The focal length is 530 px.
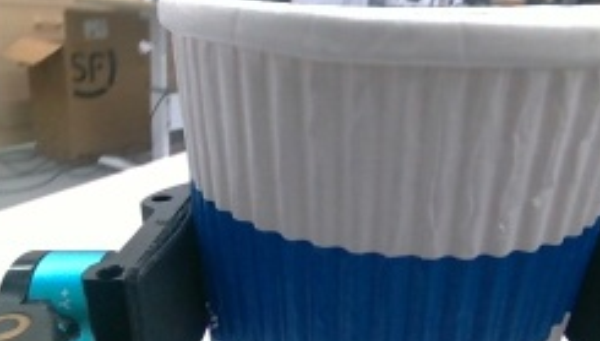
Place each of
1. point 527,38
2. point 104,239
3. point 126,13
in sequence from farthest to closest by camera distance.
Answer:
point 126,13 > point 104,239 > point 527,38

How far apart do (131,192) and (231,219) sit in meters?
0.415

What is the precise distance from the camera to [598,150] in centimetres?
6.1

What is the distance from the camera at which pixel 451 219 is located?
59mm

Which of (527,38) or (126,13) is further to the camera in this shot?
(126,13)

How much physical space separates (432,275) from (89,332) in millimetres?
53

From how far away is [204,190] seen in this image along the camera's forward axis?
76 millimetres

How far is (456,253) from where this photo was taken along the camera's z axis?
0.061 m

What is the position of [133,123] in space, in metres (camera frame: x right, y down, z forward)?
(-0.793, -0.217, 2.623)

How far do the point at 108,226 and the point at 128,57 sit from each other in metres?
2.282

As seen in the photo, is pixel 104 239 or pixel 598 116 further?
pixel 104 239

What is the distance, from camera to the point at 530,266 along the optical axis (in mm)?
64

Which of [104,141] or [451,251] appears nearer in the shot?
[451,251]

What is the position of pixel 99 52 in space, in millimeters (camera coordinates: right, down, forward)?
(-867, -505, 2406)

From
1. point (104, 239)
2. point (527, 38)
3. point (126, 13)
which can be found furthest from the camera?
point (126, 13)

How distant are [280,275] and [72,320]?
34 mm

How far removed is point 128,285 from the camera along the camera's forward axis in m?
0.071

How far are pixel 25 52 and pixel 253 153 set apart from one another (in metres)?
2.586

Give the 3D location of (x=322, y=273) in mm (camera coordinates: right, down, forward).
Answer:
(3, 13, 65)

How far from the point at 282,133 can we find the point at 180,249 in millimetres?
32

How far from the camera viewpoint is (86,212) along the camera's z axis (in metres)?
0.420

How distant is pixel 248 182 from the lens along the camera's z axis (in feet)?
0.222

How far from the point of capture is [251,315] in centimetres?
7.5
